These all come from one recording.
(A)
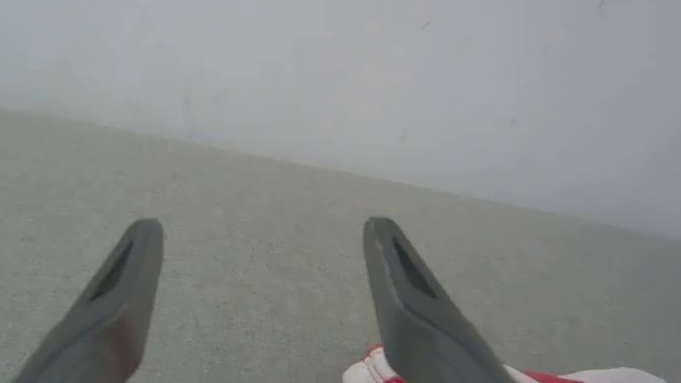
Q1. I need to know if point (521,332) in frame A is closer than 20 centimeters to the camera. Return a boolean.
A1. false

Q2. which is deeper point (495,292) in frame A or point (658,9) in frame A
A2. point (658,9) in frame A

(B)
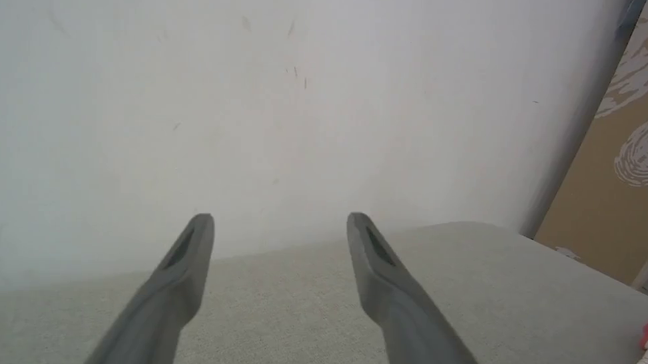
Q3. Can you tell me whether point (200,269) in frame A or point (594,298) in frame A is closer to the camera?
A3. point (200,269) in frame A

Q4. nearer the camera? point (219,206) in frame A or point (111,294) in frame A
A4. point (111,294) in frame A

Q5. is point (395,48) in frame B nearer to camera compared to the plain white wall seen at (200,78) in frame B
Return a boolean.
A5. false

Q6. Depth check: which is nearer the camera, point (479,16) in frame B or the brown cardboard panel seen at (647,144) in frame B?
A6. point (479,16) in frame B

